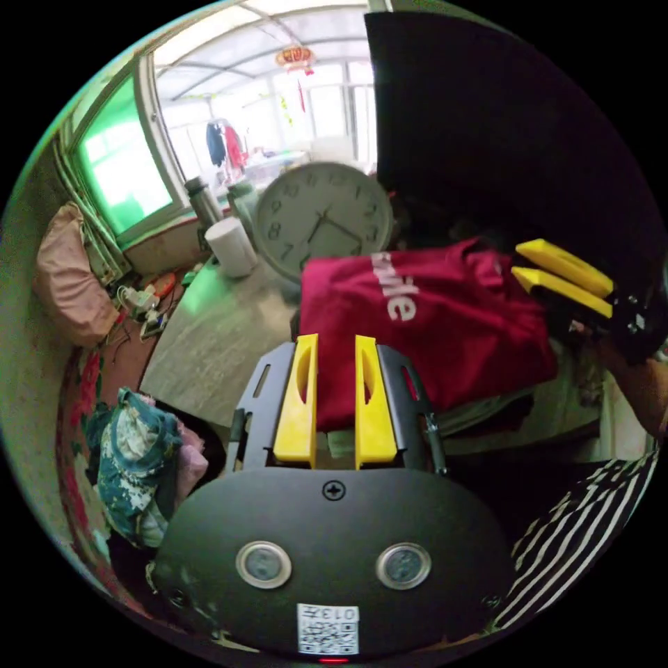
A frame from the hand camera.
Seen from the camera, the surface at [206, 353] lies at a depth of 33.8 centimetres.
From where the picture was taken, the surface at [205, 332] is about 36.7 centimetres away.
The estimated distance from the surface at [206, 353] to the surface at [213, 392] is 9.3 centimetres.
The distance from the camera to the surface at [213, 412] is 27.5 centimetres.
